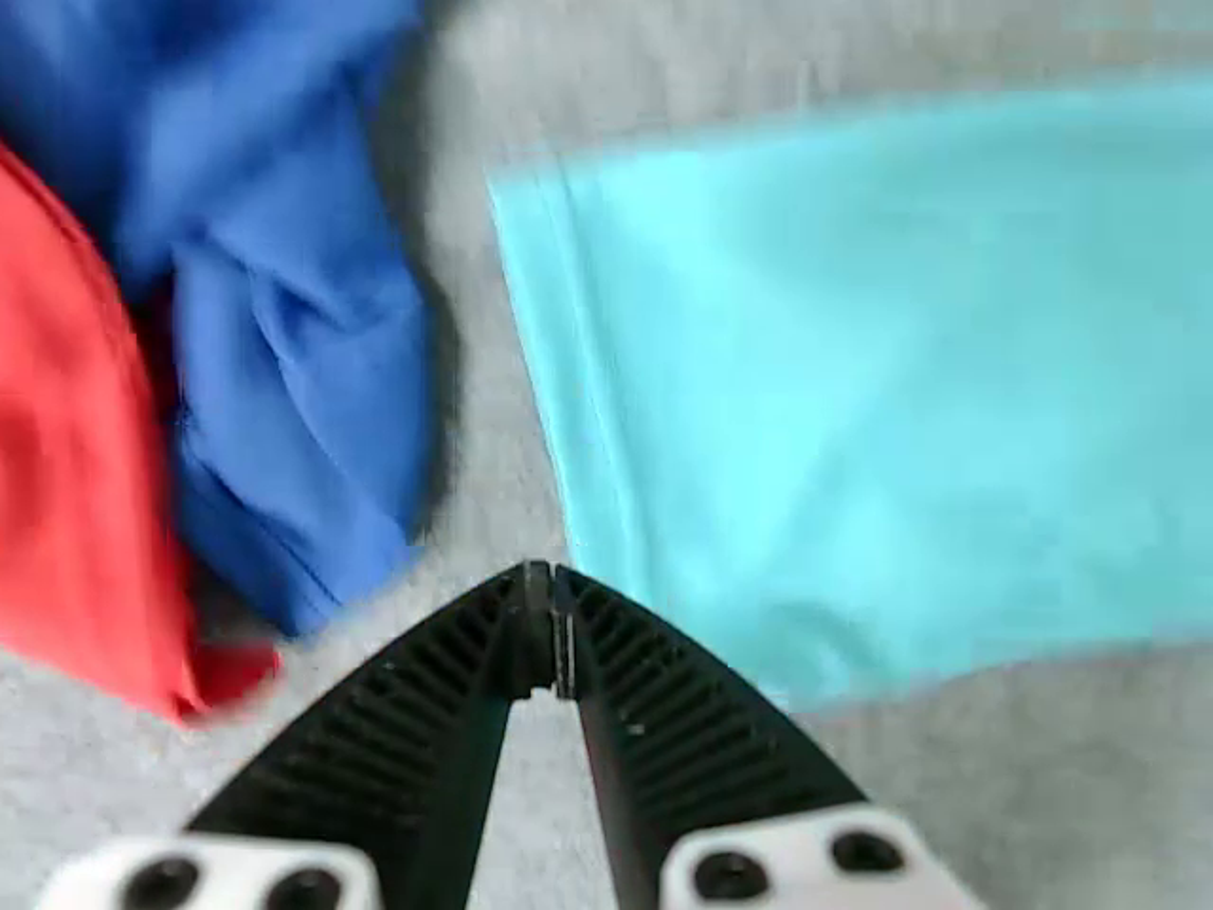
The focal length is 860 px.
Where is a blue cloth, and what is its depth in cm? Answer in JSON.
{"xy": [874, 368], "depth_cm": 20.0}
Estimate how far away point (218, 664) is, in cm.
20.2
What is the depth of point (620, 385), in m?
0.202
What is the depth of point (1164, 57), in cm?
19.3
